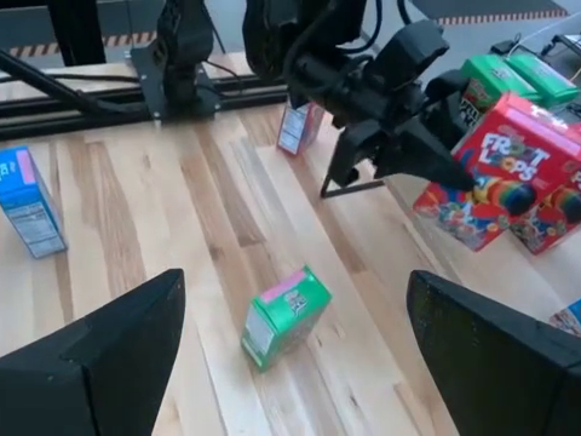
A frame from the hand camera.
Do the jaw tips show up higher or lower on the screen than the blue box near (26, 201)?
lower
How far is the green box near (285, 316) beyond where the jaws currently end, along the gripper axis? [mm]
about 218 mm
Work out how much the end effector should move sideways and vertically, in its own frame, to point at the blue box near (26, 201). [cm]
27.0 cm to the left; 7.3 cm down
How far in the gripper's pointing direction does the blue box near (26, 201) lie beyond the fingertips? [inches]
about 12.1 in
